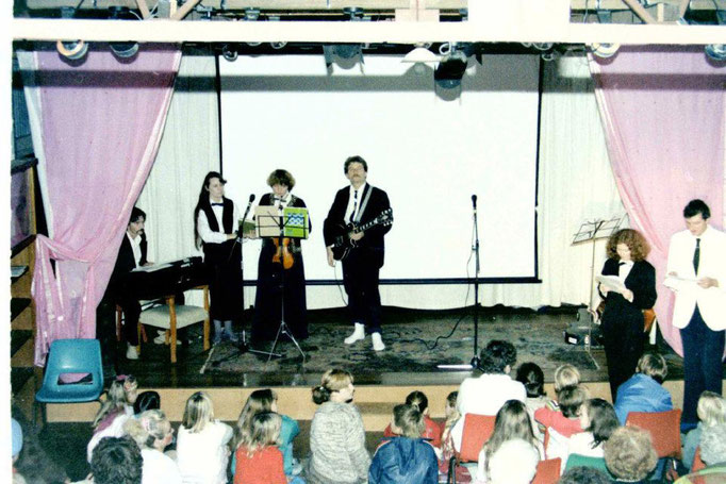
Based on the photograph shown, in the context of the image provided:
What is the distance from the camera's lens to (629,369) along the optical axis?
6117mm

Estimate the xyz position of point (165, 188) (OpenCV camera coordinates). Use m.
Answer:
(-2.00, -0.54, 8.56)

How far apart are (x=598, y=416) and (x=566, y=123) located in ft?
17.0

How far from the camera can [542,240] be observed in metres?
9.01

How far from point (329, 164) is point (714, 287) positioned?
405cm

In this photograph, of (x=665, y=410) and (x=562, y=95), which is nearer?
(x=665, y=410)

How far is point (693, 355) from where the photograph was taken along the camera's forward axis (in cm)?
609

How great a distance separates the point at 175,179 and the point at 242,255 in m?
1.11

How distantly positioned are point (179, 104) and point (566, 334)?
4.36m

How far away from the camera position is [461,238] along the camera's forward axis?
8734mm

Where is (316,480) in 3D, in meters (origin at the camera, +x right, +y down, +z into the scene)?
(-0.26, 1.32, 4.66)

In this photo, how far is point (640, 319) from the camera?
598 centimetres

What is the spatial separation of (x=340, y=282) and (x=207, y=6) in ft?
11.0

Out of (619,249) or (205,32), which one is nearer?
(205,32)

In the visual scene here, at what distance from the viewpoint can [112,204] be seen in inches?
249

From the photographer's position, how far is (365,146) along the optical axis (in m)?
8.57

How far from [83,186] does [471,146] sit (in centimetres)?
403

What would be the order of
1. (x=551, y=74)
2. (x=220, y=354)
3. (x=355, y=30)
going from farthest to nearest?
(x=551, y=74) → (x=220, y=354) → (x=355, y=30)

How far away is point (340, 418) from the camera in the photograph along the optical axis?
4.54 meters

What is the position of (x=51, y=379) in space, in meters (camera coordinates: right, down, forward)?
(-2.22, 0.98, 6.03)

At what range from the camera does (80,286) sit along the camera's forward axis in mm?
6465

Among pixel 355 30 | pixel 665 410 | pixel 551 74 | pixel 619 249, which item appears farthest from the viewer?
pixel 551 74

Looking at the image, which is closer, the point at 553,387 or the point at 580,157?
the point at 553,387
